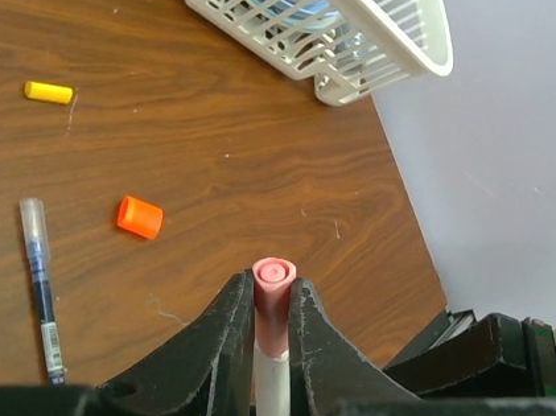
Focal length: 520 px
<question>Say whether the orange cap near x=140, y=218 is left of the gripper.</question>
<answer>yes</answer>
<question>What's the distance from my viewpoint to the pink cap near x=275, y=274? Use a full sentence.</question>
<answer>Measured from the camera, the pink cap near x=275, y=274 is 13.6 cm away.</answer>
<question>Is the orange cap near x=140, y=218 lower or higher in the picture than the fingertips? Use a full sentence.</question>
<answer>In the picture, the orange cap near x=140, y=218 appears higher than the fingertips.</answer>
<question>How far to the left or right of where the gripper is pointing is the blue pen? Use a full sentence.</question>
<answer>The lateral move that lines the hand up with the blue pen is 16.9 cm to the left.</answer>
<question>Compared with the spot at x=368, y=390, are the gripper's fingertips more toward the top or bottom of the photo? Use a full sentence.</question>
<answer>The gripper's fingertips are nearer the top of the photo than the spot at x=368, y=390.</answer>
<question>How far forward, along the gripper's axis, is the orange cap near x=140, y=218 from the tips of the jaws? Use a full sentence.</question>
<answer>The along-axis distance from the fingertips to the orange cap near x=140, y=218 works out to 17.6 cm.</answer>
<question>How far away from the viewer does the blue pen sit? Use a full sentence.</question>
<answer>The blue pen lies at roughly 34.1 cm from the camera.</answer>
